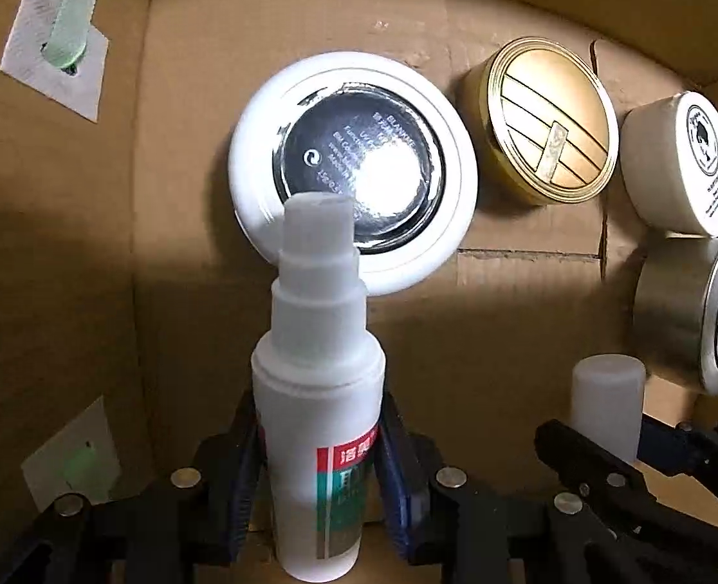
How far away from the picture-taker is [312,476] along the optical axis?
0.299 ft

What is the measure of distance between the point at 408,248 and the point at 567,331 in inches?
3.95

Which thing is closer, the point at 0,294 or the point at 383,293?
the point at 0,294

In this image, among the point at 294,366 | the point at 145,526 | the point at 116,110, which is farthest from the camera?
the point at 116,110

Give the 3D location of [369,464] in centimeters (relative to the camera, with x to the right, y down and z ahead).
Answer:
(0.4, 4.6, 10.0)

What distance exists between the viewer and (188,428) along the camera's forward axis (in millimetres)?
134

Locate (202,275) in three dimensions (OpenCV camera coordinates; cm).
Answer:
(-5.4, -0.6, 12.8)

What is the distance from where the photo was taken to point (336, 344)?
0.081 m

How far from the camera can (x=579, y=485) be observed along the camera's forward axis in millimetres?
107

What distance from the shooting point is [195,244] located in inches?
4.99

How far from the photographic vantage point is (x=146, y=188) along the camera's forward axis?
12.1cm

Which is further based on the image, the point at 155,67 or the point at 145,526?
the point at 155,67

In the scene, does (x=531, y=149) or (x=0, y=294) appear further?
(x=531, y=149)

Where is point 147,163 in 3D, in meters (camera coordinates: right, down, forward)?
(-0.073, -0.046, 0.120)

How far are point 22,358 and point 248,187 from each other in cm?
7.2

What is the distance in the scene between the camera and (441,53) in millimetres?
133

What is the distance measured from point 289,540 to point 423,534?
0.059 m

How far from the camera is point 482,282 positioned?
0.492 feet

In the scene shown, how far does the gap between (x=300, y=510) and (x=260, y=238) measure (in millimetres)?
76

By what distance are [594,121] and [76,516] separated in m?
0.198

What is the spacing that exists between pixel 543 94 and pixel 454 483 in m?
0.126

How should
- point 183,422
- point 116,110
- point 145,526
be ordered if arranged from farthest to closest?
point 183,422 > point 116,110 > point 145,526

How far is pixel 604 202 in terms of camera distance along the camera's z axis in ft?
0.519
